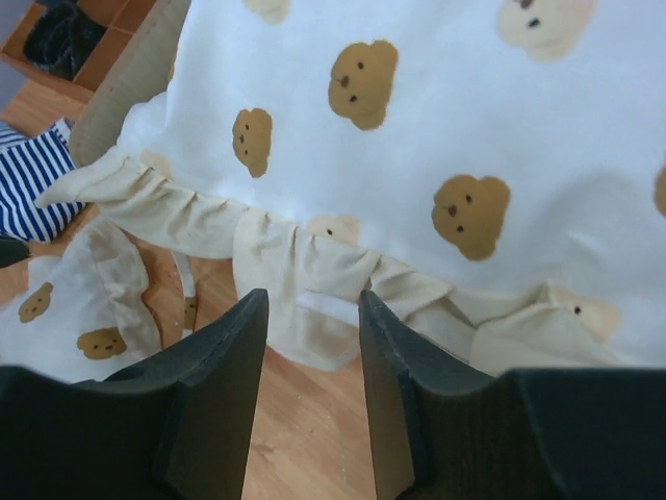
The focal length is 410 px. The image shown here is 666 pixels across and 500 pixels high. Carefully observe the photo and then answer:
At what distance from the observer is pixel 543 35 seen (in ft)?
0.506

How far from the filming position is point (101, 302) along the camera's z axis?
371mm

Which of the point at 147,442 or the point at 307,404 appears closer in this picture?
the point at 147,442

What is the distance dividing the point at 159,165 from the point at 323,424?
0.757ft

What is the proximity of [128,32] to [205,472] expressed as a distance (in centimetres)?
55.2

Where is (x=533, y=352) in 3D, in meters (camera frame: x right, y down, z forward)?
(0.091, 0.047, 0.179)

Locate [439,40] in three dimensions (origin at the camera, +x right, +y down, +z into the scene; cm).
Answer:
(4.7, -8.9, 17.3)

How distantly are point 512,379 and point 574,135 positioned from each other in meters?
0.147

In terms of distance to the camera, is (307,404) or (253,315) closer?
(253,315)

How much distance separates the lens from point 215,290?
0.388 meters

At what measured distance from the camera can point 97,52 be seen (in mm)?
479

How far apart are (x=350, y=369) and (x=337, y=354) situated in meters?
0.089

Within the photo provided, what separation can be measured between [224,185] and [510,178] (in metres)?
0.167

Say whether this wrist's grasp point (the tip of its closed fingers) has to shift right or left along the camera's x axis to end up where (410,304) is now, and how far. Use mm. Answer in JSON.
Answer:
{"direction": "right", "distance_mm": 47}

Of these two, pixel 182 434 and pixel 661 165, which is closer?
pixel 182 434

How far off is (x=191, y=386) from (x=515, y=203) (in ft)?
0.475

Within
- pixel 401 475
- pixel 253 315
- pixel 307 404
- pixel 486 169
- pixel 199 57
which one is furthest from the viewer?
pixel 307 404

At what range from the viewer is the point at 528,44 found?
0.157 meters

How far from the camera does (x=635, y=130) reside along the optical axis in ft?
0.462

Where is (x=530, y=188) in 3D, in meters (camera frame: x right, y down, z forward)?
(0.080, -0.024, 0.160)

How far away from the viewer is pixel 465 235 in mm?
180

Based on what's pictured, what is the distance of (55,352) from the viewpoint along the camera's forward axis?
1.111 feet

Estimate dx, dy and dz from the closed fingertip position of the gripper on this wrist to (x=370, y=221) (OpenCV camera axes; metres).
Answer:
(0.027, -0.033, 0.059)

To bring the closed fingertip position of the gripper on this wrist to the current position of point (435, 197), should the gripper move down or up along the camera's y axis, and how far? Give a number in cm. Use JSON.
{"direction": "up", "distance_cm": 4.2}

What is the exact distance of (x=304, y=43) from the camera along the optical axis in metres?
0.207

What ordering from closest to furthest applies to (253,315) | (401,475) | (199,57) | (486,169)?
(401,475) < (253,315) < (486,169) < (199,57)

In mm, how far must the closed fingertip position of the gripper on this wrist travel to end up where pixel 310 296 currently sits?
72
